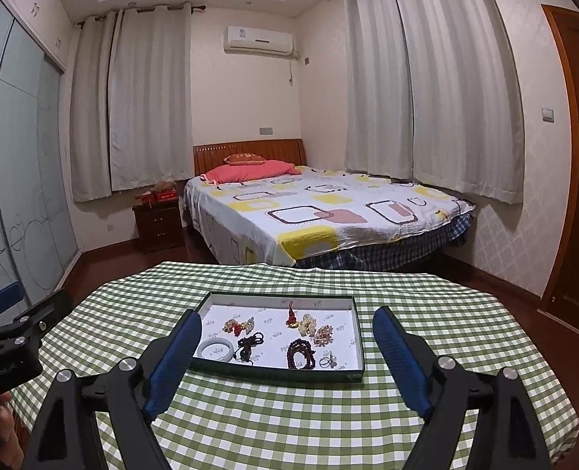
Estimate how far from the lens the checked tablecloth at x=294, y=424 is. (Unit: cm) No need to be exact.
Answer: 28 cm
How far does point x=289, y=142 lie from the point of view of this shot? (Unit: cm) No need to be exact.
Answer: 301 cm
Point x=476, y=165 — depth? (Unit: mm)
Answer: 1264 mm
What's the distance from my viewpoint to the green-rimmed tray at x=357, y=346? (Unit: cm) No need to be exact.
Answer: 41 cm
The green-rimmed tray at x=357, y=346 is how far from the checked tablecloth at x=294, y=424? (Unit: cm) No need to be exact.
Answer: 18 cm
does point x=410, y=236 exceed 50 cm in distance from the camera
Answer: yes
